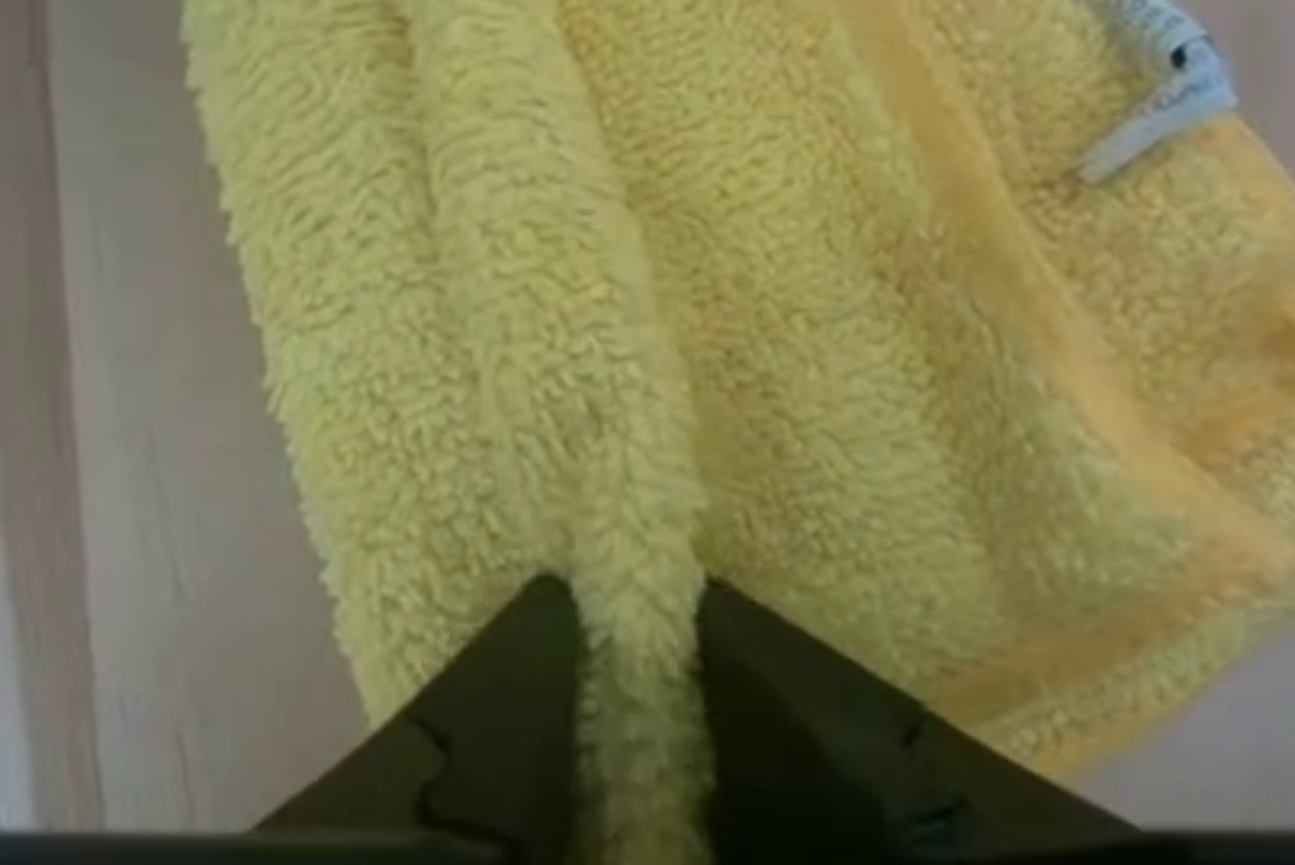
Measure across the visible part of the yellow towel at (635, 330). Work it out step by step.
True size: about 10.9 cm
Opposite edges: (293, 460), (1234, 104)
Apparent size = sqrt((1234 - 293)^2 + (460 - 104)^2) = 1006 px
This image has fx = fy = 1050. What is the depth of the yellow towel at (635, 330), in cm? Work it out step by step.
Depth = focal length * true size / apparent size = 1050 * 10.9 / 1006 = 11.4 cm
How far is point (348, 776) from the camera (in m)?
0.07
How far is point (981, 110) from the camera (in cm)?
12.0
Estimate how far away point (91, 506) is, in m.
0.12
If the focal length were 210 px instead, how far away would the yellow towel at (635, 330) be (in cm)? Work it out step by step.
Depth = focal length * true size / apparent size = 210 * 10.9 / 1006 = 2.3 cm
